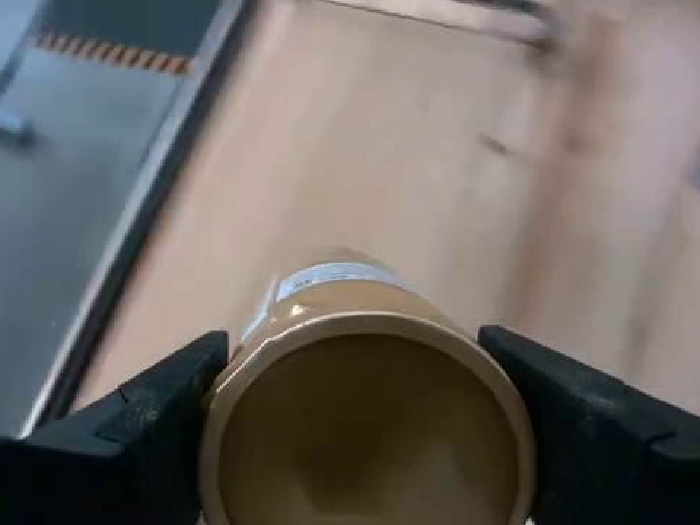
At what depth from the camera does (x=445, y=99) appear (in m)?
0.51

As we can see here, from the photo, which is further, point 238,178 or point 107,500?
point 238,178

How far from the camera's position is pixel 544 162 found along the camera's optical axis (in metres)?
0.47

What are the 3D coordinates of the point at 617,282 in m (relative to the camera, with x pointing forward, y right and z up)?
(0.434, 0.236, -0.018)

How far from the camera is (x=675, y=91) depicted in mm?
478

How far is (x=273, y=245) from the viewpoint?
1.610 ft

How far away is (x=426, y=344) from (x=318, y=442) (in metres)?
0.03

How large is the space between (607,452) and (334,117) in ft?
1.63

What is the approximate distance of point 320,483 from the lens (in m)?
0.08

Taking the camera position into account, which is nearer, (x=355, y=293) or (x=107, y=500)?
(x=107, y=500)

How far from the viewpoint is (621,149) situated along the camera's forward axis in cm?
46.9

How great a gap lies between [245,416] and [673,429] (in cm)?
6.0

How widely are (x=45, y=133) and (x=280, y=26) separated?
57.35 inches

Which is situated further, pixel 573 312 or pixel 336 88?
pixel 336 88

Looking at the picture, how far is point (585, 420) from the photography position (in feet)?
0.24

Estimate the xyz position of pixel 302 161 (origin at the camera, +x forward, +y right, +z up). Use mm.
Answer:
(514, -53, 110)

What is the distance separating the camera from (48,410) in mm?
462
